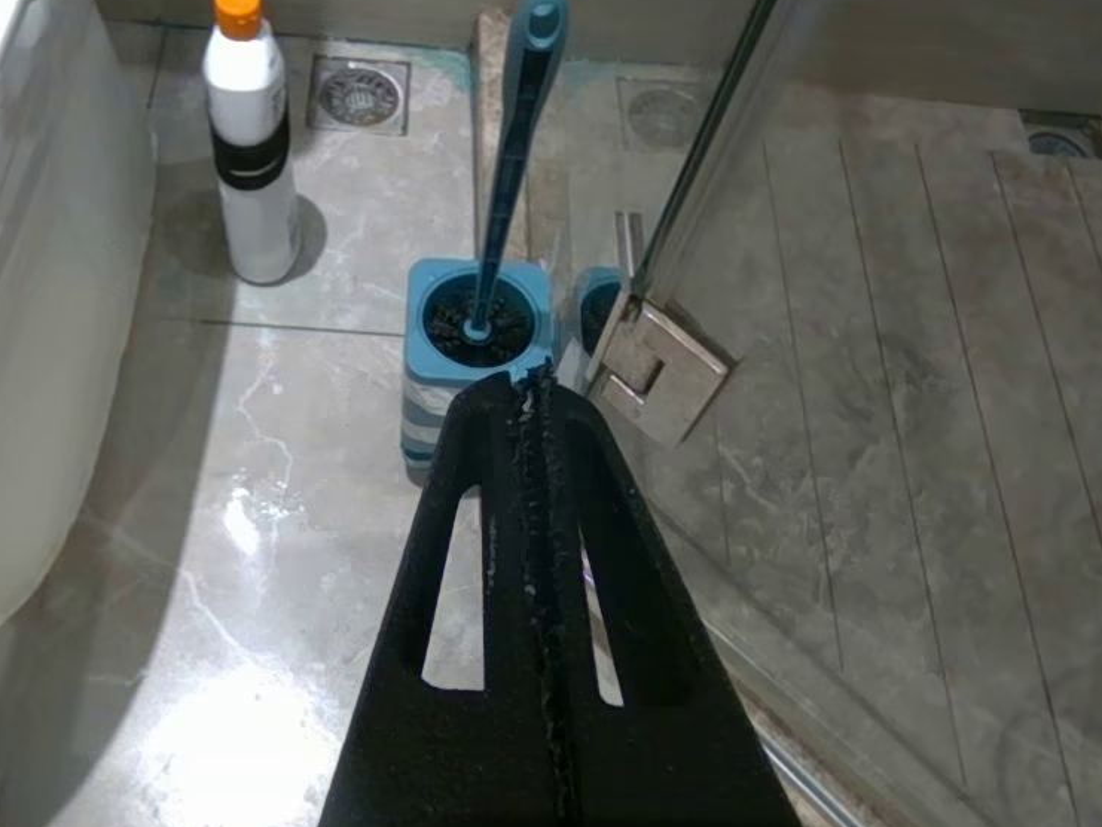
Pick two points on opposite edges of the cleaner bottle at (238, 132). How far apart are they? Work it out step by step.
Real span ≈ 5.6 cm
Opposite edges: (211, 135), (288, 128)
Apparent span = √((288 − 211)² + (135 − 128)²) = 77 px
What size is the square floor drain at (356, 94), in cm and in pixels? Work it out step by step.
Real span ≈ 9.3 cm
Opposite edges: (311, 91), (406, 99)
Apparent span = √((406 − 311)² + (99 − 91)²) = 95 px
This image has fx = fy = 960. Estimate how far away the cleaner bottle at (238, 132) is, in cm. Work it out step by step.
Depth = focal length × real span ÷ apparent span = 960 × 5.6 ÷ 77 = 69.8 cm
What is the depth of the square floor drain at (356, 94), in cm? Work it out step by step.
Depth = focal length × real span ÷ apparent span = 960 × 9.3 ÷ 95 = 94.0 cm
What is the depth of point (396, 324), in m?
0.835
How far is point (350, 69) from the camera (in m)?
0.951
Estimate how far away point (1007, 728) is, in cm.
69.7
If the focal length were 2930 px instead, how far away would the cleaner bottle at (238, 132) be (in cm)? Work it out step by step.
Depth = focal length × real span ÷ apparent span = 2930 × 5.6 ÷ 77 = 213.1 cm
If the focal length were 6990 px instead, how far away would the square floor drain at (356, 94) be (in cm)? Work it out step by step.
Depth = focal length × real span ÷ apparent span = 6990 × 9.3 ÷ 95 = 684.3 cm
